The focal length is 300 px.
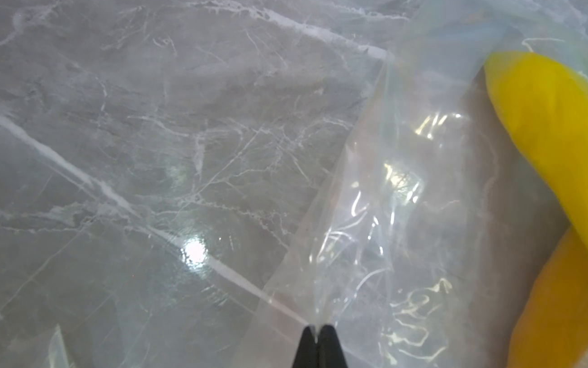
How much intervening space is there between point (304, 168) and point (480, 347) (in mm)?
113

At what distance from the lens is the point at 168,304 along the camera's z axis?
0.508ft

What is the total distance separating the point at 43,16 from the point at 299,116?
5.89 inches

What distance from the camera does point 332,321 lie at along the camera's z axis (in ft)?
0.473

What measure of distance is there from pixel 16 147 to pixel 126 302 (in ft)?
0.314

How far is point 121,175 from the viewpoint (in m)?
0.163

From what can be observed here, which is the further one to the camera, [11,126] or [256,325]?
[11,126]

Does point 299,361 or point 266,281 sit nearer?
point 299,361

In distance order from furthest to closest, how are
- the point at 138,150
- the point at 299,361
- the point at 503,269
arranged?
1. the point at 138,150
2. the point at 503,269
3. the point at 299,361

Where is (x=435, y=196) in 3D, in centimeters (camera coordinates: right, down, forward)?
(6.9, 0.6, 14.2)

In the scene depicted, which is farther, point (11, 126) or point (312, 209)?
point (11, 126)

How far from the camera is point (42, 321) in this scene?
0.161 m

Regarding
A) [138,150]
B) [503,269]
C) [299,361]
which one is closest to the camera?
[299,361]

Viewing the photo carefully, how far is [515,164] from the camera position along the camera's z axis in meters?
0.137

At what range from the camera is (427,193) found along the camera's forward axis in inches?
5.59

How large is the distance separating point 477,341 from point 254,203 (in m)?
0.120

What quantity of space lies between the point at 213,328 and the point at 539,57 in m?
0.198

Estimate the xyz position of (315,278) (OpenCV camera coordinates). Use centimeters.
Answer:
(1.1, 4.2, 14.6)

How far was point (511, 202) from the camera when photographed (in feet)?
0.447

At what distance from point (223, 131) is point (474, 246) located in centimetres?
13.4

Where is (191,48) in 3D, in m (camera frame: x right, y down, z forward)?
(-0.053, -0.068, 0.164)

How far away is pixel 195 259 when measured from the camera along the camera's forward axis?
155mm

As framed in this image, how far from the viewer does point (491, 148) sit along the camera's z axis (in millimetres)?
139
